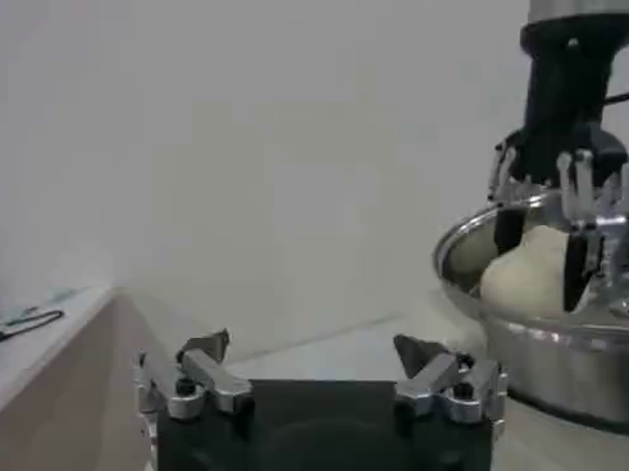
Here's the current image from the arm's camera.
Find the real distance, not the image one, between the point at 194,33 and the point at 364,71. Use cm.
Somewhere around 26.6 cm.

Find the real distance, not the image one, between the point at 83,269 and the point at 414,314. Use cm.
Somewhere around 63.3 cm.

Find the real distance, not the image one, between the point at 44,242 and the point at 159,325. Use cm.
Somewhere around 25.6 cm.

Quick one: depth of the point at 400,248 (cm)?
I'd estimate 71.5 cm.

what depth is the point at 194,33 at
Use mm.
Around 635 mm.

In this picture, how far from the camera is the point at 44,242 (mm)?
The camera is 735 mm from the point at 44,242.

